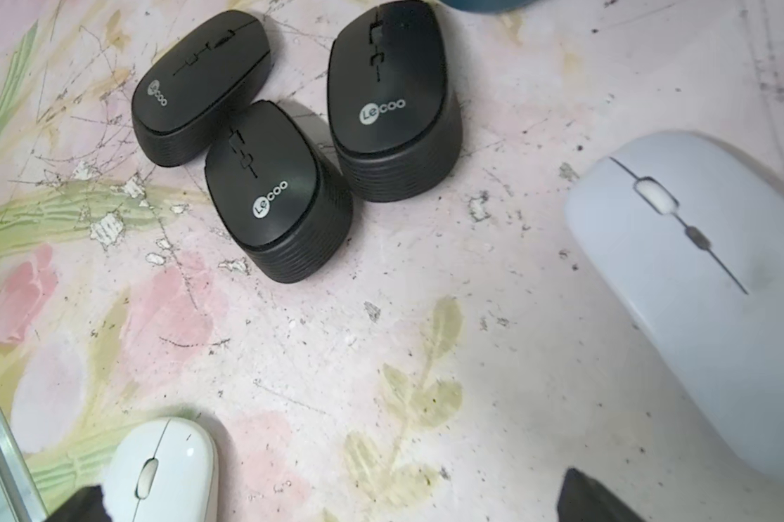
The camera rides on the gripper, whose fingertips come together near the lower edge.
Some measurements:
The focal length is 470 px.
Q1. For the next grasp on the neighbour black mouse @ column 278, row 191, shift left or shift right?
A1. left

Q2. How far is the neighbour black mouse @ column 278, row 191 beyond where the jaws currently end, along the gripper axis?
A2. 140 mm

